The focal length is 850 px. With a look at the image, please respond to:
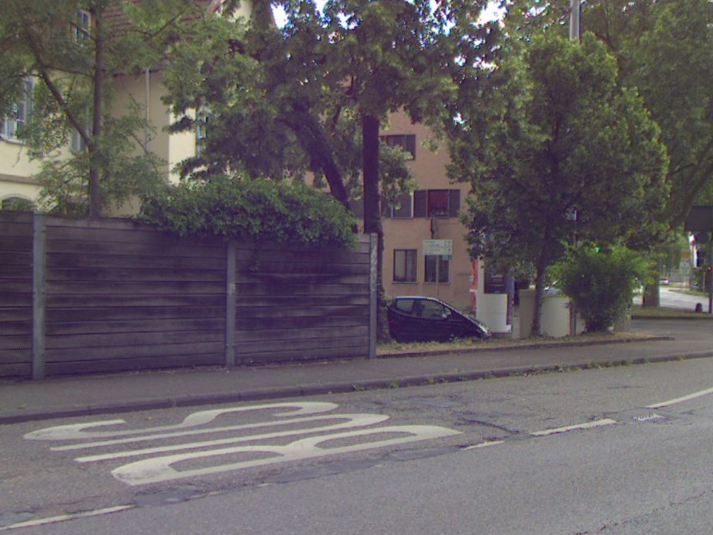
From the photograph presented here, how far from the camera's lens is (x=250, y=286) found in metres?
13.0

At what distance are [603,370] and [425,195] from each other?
3051cm

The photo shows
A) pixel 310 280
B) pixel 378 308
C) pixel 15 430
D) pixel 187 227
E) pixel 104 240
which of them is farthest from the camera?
pixel 378 308

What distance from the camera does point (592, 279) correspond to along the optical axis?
22035 mm

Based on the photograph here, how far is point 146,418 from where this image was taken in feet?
28.5

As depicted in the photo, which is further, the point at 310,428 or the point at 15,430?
the point at 310,428

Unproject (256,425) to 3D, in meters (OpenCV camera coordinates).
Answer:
(-1.03, 1.55, 8.62)

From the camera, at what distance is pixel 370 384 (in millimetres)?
11607

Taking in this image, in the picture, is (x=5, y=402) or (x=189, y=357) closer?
(x=5, y=402)

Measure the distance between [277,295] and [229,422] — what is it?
15.8ft

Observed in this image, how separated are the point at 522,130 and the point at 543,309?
6.45 metres

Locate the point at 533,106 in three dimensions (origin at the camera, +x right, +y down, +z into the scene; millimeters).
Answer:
(4108, -3624, 20524)

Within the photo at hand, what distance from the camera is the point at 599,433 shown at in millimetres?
9112

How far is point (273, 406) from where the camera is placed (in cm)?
972

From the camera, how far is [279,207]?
1305 centimetres

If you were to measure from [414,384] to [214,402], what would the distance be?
3.21m

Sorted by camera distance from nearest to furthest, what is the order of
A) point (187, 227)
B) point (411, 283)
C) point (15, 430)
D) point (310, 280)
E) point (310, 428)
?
point (15, 430)
point (310, 428)
point (187, 227)
point (310, 280)
point (411, 283)

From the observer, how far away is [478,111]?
58.9ft

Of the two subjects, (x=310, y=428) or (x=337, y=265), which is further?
(x=337, y=265)

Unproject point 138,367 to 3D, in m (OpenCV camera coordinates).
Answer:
(-3.01, 1.33, 11.56)

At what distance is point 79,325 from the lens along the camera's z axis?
11001mm

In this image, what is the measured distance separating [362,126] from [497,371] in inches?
276

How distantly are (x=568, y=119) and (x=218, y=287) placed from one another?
10880 mm
